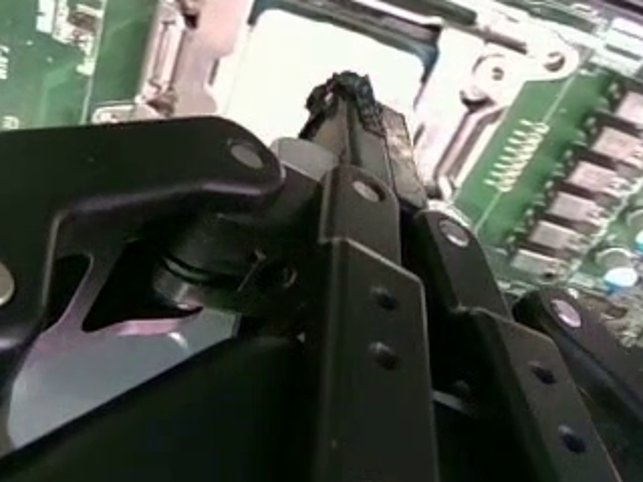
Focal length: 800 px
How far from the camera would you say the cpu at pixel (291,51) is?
approx. 17.8 cm
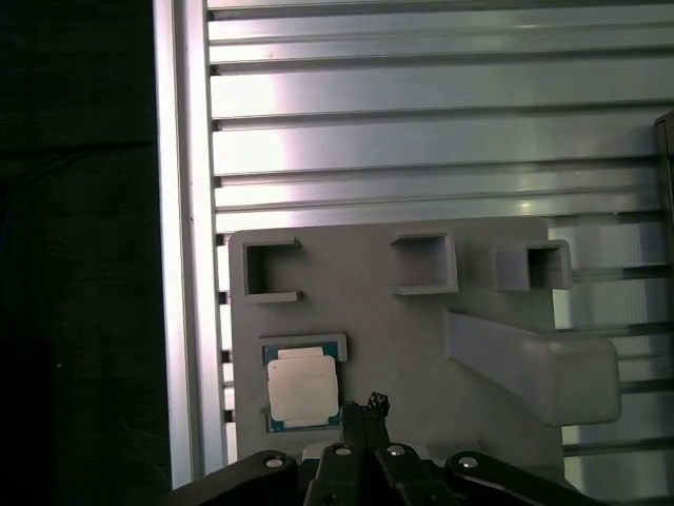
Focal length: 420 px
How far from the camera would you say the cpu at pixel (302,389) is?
approx. 26.1 cm
